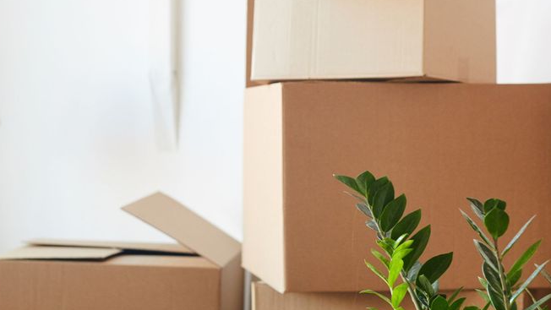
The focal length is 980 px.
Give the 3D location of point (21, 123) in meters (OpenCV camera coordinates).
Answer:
(-0.79, -0.10, 2.98)

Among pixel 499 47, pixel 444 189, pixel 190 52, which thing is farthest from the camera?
pixel 190 52

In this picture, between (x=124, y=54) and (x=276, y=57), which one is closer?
(x=276, y=57)

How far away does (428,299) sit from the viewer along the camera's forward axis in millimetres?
967

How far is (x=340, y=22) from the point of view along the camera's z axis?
1.49 metres

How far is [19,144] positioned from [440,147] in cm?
180

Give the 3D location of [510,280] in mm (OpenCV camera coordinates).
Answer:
(228, 122, 965)

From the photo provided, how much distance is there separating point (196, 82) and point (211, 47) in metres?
0.10

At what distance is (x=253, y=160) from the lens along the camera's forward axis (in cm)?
169

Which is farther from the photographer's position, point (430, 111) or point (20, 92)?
point (20, 92)

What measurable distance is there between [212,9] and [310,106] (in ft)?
3.50

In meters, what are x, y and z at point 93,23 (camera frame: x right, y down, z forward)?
(-0.52, -0.38, 2.77)

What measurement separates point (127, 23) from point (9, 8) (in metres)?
0.53

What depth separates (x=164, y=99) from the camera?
2581 mm

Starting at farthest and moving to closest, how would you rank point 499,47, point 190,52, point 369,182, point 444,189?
point 190,52 → point 499,47 → point 444,189 → point 369,182

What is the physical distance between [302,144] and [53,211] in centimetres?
157

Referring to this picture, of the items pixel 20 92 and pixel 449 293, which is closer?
pixel 449 293

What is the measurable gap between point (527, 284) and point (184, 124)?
1.71 m

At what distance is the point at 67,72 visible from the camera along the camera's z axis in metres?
2.85

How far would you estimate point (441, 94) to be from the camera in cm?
152

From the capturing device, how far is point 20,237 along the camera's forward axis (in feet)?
9.74

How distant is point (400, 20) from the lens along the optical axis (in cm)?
146

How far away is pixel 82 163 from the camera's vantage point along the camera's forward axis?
2819mm
